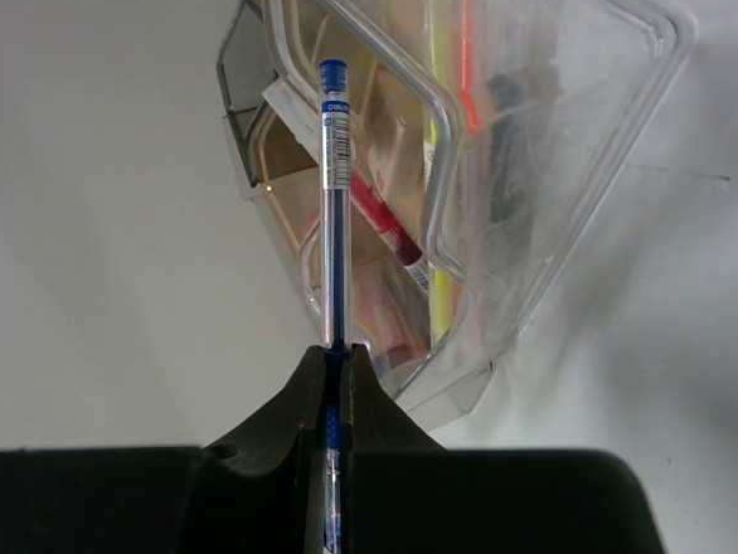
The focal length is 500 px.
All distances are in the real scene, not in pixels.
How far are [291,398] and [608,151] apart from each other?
105 mm

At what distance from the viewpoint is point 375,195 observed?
19.3 cm

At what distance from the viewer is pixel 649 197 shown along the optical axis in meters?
0.13

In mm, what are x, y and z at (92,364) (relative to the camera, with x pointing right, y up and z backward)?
(-320, -101, -564)

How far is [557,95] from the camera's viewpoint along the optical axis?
0.467ft

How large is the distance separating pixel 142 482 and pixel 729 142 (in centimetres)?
12.4

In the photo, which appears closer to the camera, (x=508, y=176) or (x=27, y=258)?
(x=508, y=176)

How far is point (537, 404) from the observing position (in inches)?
8.39

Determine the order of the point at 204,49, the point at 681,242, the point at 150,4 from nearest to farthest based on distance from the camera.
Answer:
the point at 681,242
the point at 150,4
the point at 204,49

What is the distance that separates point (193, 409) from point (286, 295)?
21.1 cm

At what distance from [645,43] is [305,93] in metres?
0.10

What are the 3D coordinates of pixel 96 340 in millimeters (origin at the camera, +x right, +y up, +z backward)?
(-308, -72, -550)

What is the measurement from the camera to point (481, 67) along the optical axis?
0.15 metres

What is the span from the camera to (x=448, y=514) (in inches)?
1.20

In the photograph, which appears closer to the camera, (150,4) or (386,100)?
(386,100)

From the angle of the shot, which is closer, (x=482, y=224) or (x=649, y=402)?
(x=649, y=402)

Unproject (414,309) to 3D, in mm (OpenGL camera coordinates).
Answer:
(25, -18, -273)

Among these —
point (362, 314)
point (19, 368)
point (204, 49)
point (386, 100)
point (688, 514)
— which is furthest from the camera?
point (19, 368)

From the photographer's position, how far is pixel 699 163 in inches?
4.44

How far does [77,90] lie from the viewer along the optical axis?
415 mm

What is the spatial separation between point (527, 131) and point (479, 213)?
0.03 metres

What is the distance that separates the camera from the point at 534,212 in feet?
0.56

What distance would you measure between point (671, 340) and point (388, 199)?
13.1 cm
